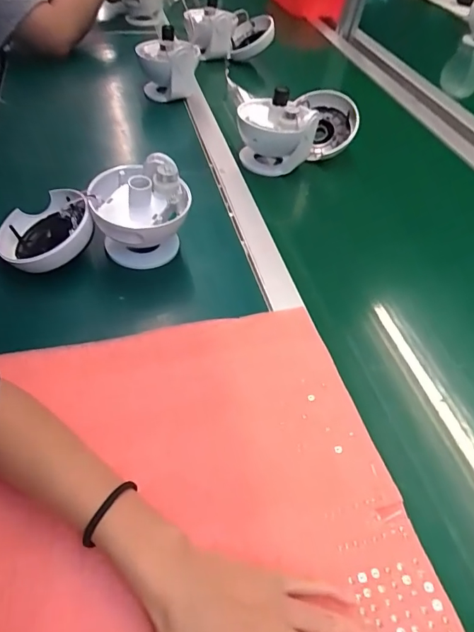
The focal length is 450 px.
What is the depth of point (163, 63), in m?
0.82
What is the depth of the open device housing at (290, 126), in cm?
72.6
